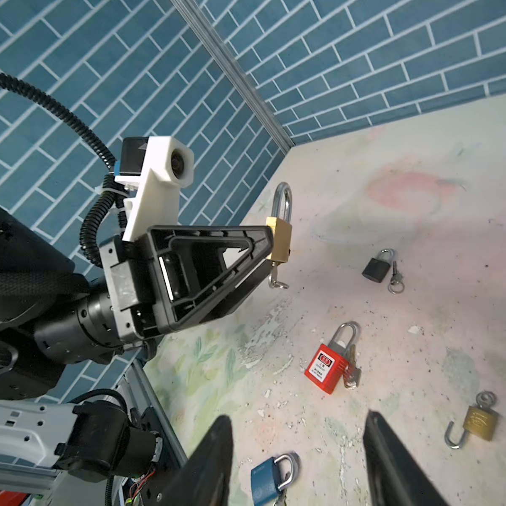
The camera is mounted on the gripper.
Tap the small brass padlock located at column 482, row 418 on its side farthest from the black padlock located at column 378, row 267. Does it scoot left or right as the camera sees it?
A. right
B. left
Answer: B
If y coordinates were measured upward from the bottom edge of the photo, which of the black padlock located at column 378, row 267 or the small brass padlock located at column 482, row 418 would have the larger y?
A. the small brass padlock
B. the black padlock
Answer: B
Splitting the picture with one vertical line so the black padlock located at column 378, row 267 and the small brass padlock located at column 482, row 418 land on different sides, which side gets the small brass padlock located at column 482, row 418: right or left?
A. right
B. left
Answer: A
Is the statement 'the red padlock located at column 324, row 371 is to the left of the gripper, as the camera sees it' false or true?
A. true
B. false
Answer: B
If a right-to-left scan line sweeps across the photo, does it pass the gripper after or before the red padlock located at column 324, row 371?
A. before
B. after
Answer: B
